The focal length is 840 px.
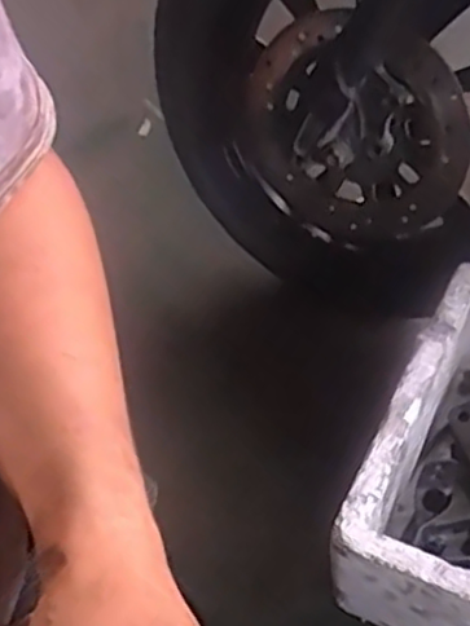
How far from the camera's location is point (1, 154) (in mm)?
357

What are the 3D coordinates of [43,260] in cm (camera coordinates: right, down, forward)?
(-8.2, -2.2, 37.6)

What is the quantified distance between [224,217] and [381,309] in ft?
0.653

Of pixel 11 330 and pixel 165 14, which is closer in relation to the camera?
pixel 11 330

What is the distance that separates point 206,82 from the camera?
2.839ft

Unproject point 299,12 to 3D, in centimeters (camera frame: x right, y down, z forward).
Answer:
(6.1, -27.4, 79.5)

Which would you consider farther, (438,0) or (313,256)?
(313,256)

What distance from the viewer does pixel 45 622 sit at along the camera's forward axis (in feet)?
0.889

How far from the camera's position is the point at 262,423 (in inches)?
33.60

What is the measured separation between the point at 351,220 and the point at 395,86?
0.544 feet

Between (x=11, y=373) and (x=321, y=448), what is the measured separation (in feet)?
1.732

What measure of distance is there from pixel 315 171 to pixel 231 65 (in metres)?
0.135

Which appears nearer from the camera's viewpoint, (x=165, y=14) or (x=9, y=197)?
(x=9, y=197)

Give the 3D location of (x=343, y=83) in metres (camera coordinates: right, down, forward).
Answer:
(0.091, -0.189, 0.707)

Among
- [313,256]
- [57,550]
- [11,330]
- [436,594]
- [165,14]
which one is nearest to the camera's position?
[57,550]

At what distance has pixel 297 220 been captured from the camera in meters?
0.906

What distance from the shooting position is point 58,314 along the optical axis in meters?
0.366

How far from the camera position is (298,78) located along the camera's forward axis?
771 millimetres

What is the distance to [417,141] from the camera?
0.763 m

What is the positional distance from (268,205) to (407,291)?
0.178m

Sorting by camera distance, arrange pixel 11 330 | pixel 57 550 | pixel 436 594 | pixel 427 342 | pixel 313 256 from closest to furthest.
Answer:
pixel 57 550
pixel 11 330
pixel 436 594
pixel 427 342
pixel 313 256

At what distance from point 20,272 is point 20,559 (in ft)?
0.409

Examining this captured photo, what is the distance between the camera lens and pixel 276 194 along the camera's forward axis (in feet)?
2.956
